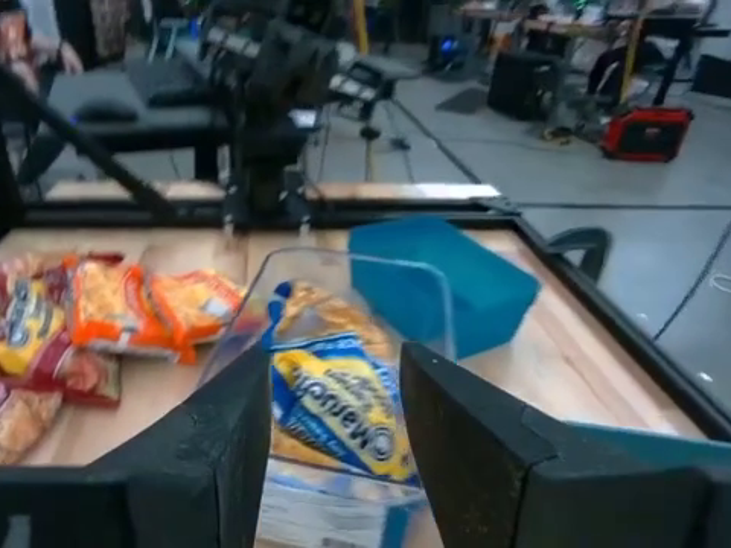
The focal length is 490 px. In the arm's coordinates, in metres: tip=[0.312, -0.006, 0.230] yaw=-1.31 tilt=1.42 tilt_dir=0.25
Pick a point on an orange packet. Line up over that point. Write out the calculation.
Orange packet: pixel (113, 321)
Spot straight below the gripper: below the picture
Offset right in the picture ≈ -0.164 m
Offset up in the picture ≈ 0.270 m
Picture right, in the arm's axes = (cos(yaw), sin(yaw)) = (cos(-1.31), sin(-1.31)) = (0.258, -0.966)
Picture up, in the arm's axes = (-sin(yaw), cos(yaw)) = (0.966, 0.258)
Move = offset right · picture right + offset up · picture up = -0.164 · (0.258, -0.966) + 0.270 · (0.966, 0.258) = (0.219, 0.228) m
Goal = tip + move = (0.312, -0.006) + (0.219, 0.228) = (0.531, 0.222) m
Distance to move = √(0.219² + 0.228²) = 0.316 m
Already lined up (within 0.02 m)? 0.316 ≥ 0.02, so no
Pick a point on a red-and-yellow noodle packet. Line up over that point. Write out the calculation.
Red-and-yellow noodle packet: pixel (35, 356)
Spot straight below the gripper: below the picture
Offset right in the picture ≈ -0.213 m
Offset up in the picture ≈ 0.228 m
Picture right, in the arm's axes = (cos(yaw), sin(yaw)) = (cos(-1.31), sin(-1.31)) = (0.258, -0.966)
Picture up, in the arm's axes = (-sin(yaw), cos(yaw)) = (0.966, 0.258)
Move = offset right · picture right + offset up · picture up = -0.213 · (0.258, -0.966) + 0.228 · (0.966, 0.258) = (0.165, 0.265) m
Goal = tip + move = (0.312, -0.006) + (0.165, 0.265) = (0.477, 0.259) m
Distance to move = √(0.165² + 0.265²) = 0.312 m
Already lined up (within 0.02 m)? 0.312 ≥ 0.02, so no
